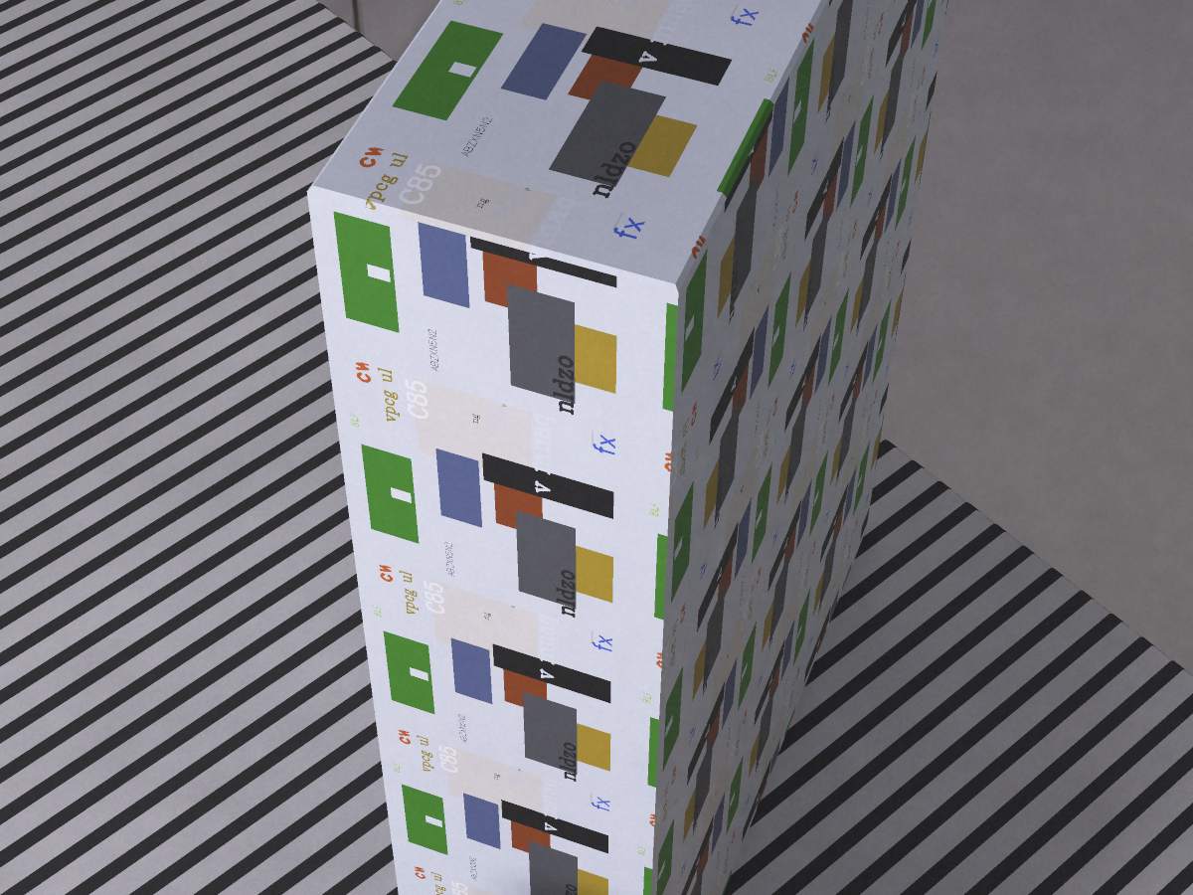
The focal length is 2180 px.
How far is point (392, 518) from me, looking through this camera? 386 mm
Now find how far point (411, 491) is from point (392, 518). 10 mm
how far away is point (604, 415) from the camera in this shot 343 mm
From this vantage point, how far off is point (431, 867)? 477 mm
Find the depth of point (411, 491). 378 mm
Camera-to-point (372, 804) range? 581 mm
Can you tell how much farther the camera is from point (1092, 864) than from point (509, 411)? 219 mm
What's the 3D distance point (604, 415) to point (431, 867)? 169 mm
